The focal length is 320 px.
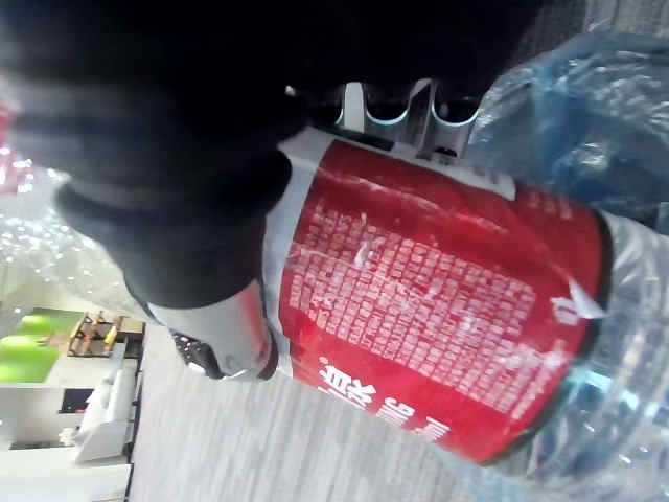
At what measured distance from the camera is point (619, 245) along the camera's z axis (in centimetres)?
7.4

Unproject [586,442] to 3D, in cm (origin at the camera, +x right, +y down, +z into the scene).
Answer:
(6.5, 4.5, 7.7)

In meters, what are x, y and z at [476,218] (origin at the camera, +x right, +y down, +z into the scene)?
(0.036, -0.011, 0.077)

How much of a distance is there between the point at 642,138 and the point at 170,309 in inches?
6.76

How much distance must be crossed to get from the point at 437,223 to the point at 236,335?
5.7cm

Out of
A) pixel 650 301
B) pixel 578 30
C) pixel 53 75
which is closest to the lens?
pixel 53 75

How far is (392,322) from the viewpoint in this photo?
0.261 feet

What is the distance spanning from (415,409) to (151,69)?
0.307ft

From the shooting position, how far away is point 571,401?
75 mm

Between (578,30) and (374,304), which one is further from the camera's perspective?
(578,30)

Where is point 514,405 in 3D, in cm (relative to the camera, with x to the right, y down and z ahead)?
(4.7, 3.6, 7.8)

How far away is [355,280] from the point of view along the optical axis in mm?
79

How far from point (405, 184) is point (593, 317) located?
5.3 centimetres

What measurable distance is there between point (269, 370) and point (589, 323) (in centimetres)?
8.3

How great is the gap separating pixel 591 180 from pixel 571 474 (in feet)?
0.386

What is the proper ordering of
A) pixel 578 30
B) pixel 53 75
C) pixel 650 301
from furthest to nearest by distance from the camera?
pixel 578 30, pixel 650 301, pixel 53 75

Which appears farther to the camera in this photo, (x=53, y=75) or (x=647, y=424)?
(x=647, y=424)

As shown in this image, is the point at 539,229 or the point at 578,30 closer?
the point at 539,229

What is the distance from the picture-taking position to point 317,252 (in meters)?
0.080

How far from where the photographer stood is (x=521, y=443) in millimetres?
82

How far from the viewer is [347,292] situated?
8.1 cm

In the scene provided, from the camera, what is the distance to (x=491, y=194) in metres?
0.081

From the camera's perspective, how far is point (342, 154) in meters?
0.085
